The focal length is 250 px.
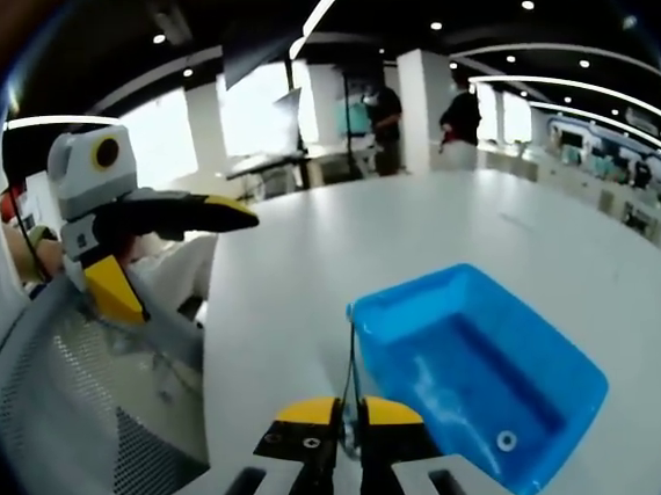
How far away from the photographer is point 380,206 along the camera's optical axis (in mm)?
532

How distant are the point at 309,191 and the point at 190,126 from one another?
390.0 centimetres

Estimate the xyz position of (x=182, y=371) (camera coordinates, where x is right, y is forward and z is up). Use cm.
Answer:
(-14.9, 18.8, -11.6)

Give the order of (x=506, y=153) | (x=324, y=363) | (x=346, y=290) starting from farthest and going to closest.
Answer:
1. (x=506, y=153)
2. (x=346, y=290)
3. (x=324, y=363)

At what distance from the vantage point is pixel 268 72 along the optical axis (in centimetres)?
321.9

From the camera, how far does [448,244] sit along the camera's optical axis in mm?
348

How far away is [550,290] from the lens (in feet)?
0.700

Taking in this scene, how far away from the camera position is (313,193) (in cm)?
72.6

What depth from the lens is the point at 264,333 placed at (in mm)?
230

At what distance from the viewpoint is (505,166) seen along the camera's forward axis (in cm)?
219.6

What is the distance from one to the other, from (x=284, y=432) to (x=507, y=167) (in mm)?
3069

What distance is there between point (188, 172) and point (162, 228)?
14.123 ft

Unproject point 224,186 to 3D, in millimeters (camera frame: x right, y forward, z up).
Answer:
(-1808, 3850, 1081)

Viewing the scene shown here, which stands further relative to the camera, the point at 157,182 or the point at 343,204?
the point at 157,182

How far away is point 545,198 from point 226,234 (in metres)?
0.926

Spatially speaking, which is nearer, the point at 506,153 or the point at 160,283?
the point at 160,283

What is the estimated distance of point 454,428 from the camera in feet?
0.375
